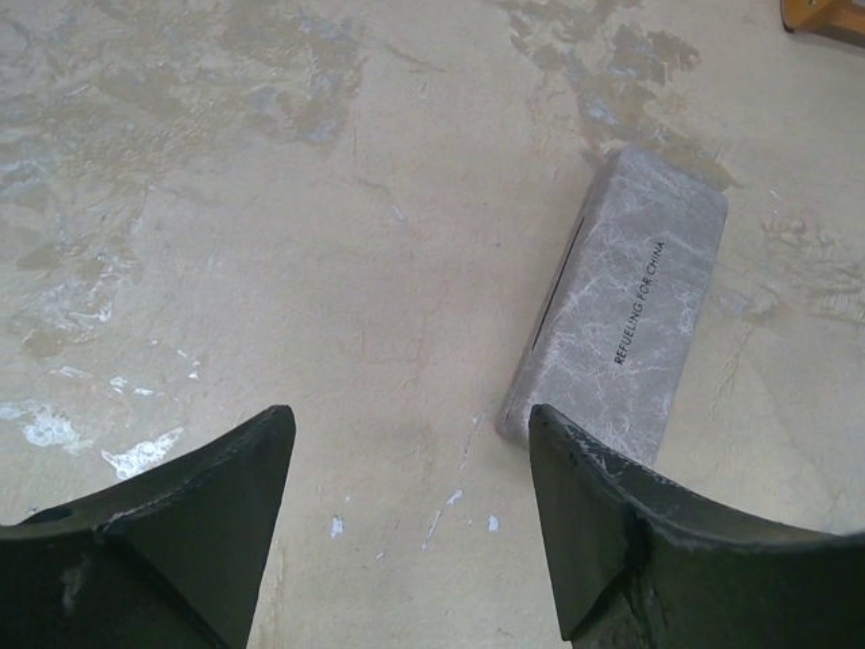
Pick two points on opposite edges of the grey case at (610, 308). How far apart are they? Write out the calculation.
Physical span ≈ 6.9 cm
Endpoints: (552, 285), (690, 340)
Span in the image = √((690 − 552)² + (340 − 285)²) = 149 px
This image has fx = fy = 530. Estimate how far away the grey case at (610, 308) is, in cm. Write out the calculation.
Distance = focal length × physical span / span in the image = 530 × 6.9 / 149 = 24.5 cm
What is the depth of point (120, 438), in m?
0.217
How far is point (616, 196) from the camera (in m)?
0.253
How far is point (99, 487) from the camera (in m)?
0.212
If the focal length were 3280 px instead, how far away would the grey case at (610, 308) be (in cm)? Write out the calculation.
Distance = focal length × physical span / span in the image = 3280 × 6.9 / 149 = 151.9 cm
